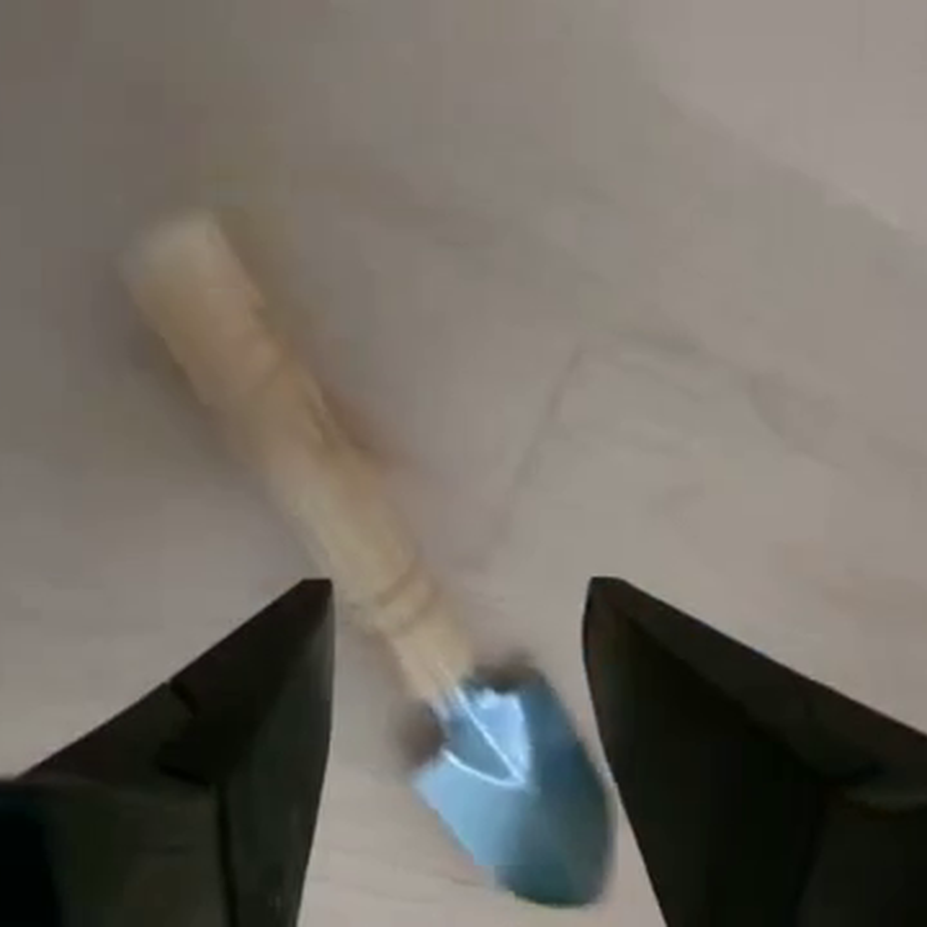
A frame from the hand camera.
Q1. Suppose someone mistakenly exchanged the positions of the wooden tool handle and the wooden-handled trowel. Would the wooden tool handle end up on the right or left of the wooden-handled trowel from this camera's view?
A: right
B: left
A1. A

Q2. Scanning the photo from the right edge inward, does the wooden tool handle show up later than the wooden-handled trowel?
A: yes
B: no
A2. A

